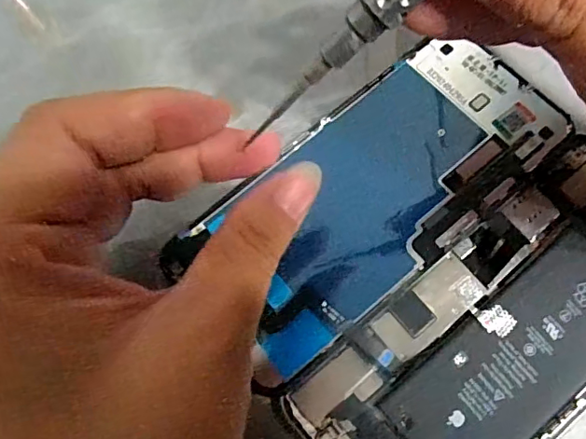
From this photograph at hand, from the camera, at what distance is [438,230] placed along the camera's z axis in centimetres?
17.9

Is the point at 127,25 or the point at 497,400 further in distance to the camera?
the point at 127,25

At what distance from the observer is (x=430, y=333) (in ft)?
0.567

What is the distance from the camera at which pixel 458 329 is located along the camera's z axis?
0.172 meters

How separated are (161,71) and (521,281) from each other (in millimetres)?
161

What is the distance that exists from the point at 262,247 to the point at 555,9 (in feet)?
0.290

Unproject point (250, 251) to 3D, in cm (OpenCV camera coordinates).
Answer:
(-1.0, 0.9, 13.9)

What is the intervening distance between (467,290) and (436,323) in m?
0.016

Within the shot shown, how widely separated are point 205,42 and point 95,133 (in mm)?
107

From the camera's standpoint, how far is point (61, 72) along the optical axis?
9.22 inches

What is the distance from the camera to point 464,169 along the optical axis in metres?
0.185

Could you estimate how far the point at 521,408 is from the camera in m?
0.161

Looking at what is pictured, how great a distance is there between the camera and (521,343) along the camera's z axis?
0.167m

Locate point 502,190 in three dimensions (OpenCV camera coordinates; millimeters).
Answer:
(75, -10, 179)

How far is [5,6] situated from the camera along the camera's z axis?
0.815 ft

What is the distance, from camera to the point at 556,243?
0.176 metres

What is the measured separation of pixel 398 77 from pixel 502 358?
0.114 m

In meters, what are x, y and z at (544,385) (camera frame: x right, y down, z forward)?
(0.085, 0.056, 0.162)

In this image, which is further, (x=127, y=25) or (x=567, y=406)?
(x=127, y=25)

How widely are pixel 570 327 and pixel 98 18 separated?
221mm
